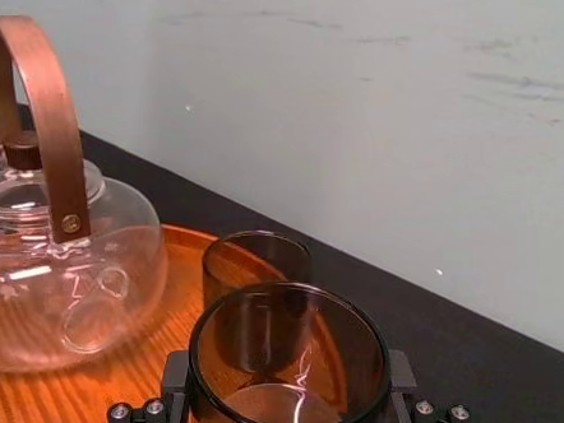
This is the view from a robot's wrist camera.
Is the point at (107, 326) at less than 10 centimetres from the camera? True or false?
false
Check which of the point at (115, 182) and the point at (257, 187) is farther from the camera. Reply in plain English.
That would be the point at (257, 187).
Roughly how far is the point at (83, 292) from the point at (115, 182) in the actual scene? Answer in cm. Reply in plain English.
About 9.6 centimetres.
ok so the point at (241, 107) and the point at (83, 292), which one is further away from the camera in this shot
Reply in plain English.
The point at (241, 107) is more distant.
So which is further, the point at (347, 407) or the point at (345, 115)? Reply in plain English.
That's the point at (345, 115).
